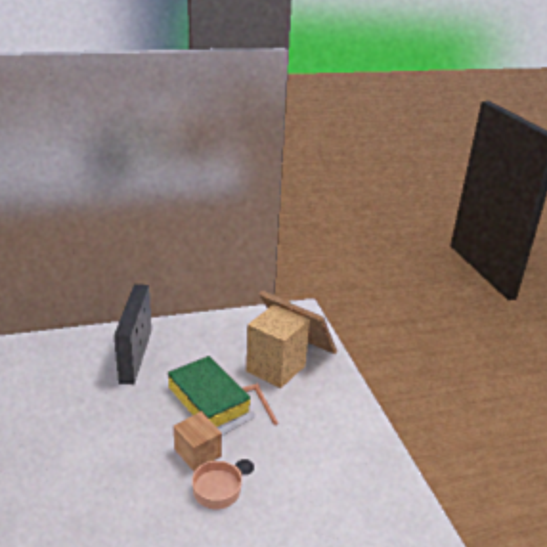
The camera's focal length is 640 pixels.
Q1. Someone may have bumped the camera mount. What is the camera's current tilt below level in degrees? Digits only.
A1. 31

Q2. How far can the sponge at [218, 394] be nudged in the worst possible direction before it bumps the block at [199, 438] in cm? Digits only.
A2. 0.8

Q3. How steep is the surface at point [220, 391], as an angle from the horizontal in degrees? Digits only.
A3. 0

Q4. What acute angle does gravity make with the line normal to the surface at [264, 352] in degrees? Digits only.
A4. 90

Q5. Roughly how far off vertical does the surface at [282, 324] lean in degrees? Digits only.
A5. 90

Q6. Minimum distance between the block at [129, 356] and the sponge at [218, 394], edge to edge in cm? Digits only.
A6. 4.5

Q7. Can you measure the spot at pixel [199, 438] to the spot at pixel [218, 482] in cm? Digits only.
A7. 5.3

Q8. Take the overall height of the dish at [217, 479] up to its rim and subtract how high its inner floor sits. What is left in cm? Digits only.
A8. 1.3

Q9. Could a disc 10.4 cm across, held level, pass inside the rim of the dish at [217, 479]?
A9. No

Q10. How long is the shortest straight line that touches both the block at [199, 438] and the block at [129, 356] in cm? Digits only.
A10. 12.9

